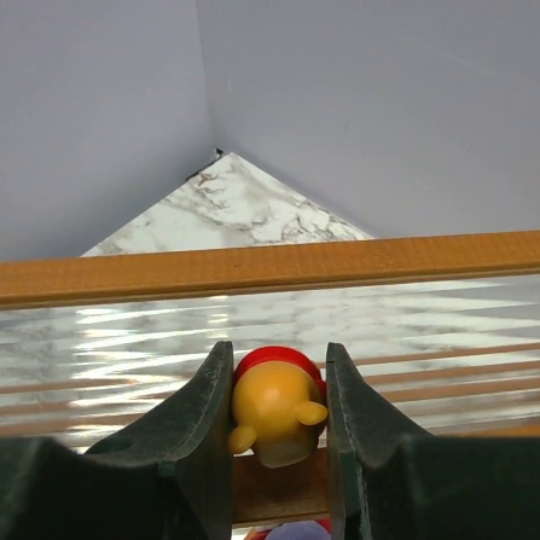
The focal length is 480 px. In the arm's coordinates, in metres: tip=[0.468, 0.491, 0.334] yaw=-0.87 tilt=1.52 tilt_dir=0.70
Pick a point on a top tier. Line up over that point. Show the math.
Top tier: at (421, 319)
Going straight down, the gripper lands at: (283, 389)
Offset right in the image ≈ 0.054 m
Offset up in the image ≈ 0.029 m
Image right, in the arm's axes = (cos(yaw), sin(yaw)) = (cos(-0.87), sin(-0.87)) = (0.645, -0.764)
Image up, in the arm's axes = (-sin(yaw), cos(yaw)) = (0.764, 0.645)
Move = offset right * image right + offset up * image up = 0.054 * (0.645, -0.764) + 0.029 * (0.764, 0.645) = (0.057, -0.023) m
Goal = tip + move = (0.468, 0.491) + (0.057, -0.023) = (0.525, 0.468) m
Distance to move = sqrt(0.057^2 + (-0.023)^2) = 0.061 m
Lined up before moving (within 0.02 m)? 0.061 >= 0.02, so no
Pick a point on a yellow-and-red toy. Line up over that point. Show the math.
Yellow-and-red toy: at (274, 404)
Going straight down, the gripper lands at: (283, 389)
Offset right in the image ≈ -0.002 m
Offset up in the image ≈ -0.029 m
Image right, in the arm's axes = (cos(yaw), sin(yaw)) = (cos(-0.87), sin(-0.87)) = (0.645, -0.764)
Image up, in the arm's axes = (-sin(yaw), cos(yaw)) = (0.764, 0.645)
Move = offset right * image right + offset up * image up = -0.002 * (0.645, -0.764) + (-0.029) * (0.764, 0.645) = (-0.023, -0.017) m
Goal = tip + move = (0.468, 0.491) + (-0.023, -0.017) = (0.445, 0.474) m
Distance to move = sqrt((-0.023)^2 + (-0.017)^2) = 0.029 m
Lined up before moving (within 0.02 m)? 0.029 >= 0.02, so no
